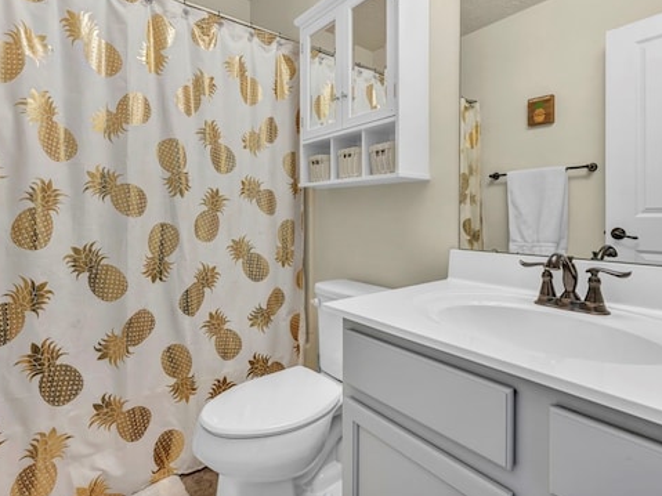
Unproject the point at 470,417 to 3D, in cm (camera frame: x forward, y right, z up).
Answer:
(64, 24, -29)

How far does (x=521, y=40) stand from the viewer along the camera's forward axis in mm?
1039

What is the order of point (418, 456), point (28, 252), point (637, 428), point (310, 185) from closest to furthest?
point (637, 428) < point (418, 456) < point (28, 252) < point (310, 185)

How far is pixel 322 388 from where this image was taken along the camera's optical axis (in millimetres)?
1289

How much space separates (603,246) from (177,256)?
1452 millimetres

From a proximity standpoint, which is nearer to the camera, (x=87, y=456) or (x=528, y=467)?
(x=528, y=467)

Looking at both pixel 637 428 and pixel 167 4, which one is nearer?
pixel 637 428

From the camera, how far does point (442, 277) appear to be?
4.26ft

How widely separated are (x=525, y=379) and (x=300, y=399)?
0.81 m

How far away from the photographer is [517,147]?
1.07 metres

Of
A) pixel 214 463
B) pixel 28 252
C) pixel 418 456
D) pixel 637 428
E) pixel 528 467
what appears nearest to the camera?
pixel 637 428

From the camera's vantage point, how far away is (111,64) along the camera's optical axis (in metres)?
1.41

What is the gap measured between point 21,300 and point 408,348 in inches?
50.6

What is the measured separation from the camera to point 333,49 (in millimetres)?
1434

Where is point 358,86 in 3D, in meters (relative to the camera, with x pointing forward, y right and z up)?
(1.33, 0.10, 0.58)

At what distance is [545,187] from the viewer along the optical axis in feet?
3.31

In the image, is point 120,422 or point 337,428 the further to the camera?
point 120,422

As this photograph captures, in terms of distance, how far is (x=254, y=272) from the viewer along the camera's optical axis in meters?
1.76

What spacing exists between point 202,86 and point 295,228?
75cm

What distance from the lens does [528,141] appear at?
104 cm

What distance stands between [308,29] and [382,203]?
0.79 m

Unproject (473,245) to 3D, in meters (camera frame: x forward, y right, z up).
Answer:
(1.19, 0.46, 0.01)

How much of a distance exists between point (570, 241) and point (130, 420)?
5.35 ft
